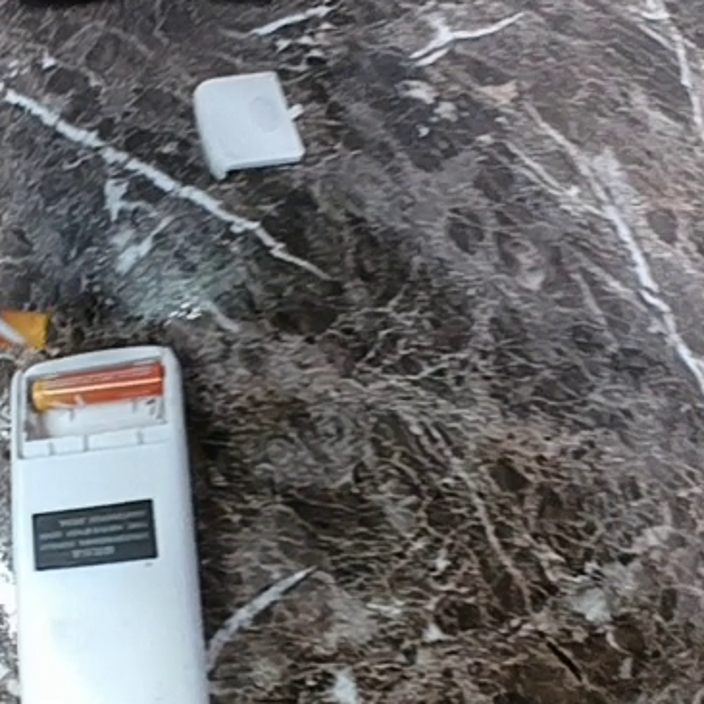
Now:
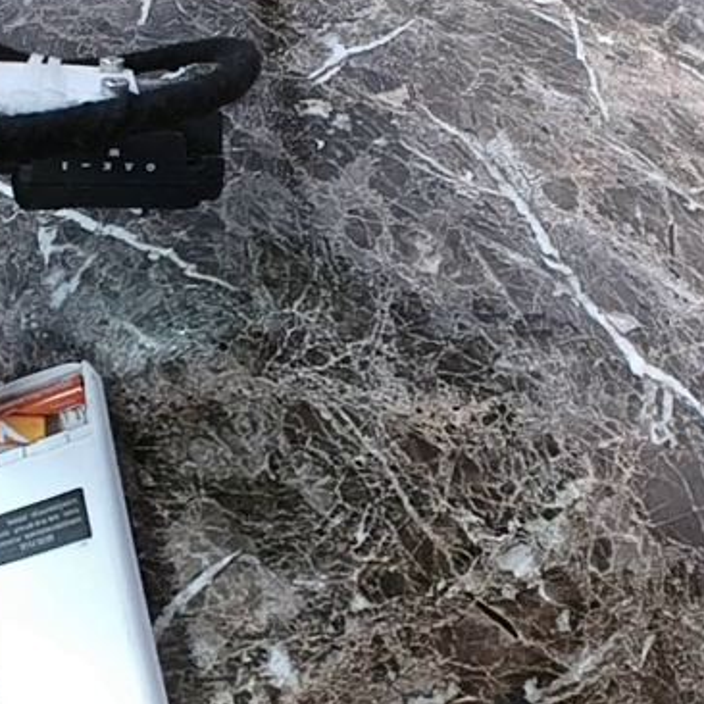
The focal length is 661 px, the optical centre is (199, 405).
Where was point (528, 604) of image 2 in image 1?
[595, 649]
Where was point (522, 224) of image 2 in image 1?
[623, 251]
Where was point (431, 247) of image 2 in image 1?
[534, 261]
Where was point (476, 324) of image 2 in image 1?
[573, 351]
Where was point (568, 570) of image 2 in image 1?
[636, 617]
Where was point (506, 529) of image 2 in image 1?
[583, 571]
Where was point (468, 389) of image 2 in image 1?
[560, 419]
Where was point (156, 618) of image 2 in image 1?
[216, 631]
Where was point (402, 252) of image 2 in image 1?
[505, 263]
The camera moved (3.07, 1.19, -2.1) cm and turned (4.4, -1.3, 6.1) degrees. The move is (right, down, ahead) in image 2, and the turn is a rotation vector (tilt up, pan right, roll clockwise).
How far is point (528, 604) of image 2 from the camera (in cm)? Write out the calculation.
In image 1: (595, 649)
Lens distortion: too large to triangulate
Estimated depth ~ 17.8 cm
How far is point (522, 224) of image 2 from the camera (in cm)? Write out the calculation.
In image 1: (623, 251)
Lens distortion: too large to triangulate
Estimated depth ~ 22.5 cm
